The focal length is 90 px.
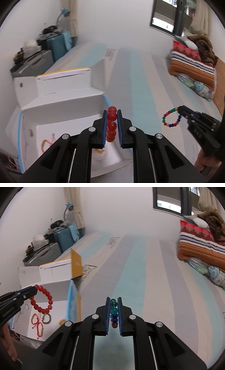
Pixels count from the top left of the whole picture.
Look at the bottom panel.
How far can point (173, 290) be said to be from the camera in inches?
15.49

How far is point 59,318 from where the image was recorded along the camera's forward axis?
28.6 centimetres

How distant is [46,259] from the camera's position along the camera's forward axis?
67.5cm

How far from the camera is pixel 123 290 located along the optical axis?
1.342ft

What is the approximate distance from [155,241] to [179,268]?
0.468 meters

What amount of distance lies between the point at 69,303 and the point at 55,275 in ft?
1.255

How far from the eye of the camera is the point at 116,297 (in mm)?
381

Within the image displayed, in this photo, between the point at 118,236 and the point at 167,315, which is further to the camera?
the point at 118,236

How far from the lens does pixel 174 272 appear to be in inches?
20.33

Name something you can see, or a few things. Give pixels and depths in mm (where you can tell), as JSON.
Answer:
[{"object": "white box", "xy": [56, 308], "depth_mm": 324}, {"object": "multicoloured bracelet", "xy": [114, 310]}]

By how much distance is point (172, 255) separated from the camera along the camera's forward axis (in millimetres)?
685

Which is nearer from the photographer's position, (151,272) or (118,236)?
(151,272)

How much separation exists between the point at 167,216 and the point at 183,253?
1.790 feet

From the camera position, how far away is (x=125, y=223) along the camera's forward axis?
3.065ft

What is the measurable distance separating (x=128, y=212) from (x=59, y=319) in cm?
120.6

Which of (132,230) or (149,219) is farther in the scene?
(132,230)

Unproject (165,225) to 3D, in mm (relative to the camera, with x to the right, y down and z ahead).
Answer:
(627, -663, 786)

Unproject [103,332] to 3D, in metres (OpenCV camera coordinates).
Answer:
(-0.009, 0.043, 0.060)
